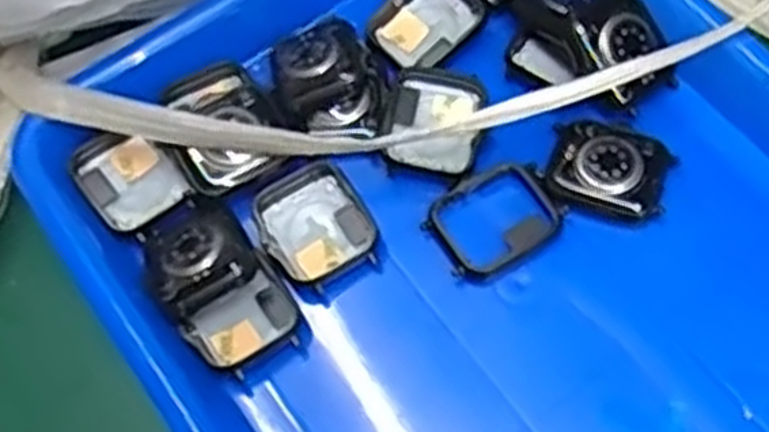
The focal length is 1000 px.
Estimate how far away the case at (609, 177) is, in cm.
37.3
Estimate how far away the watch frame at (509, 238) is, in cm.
36.8
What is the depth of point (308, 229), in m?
0.365
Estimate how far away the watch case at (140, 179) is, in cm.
38.3
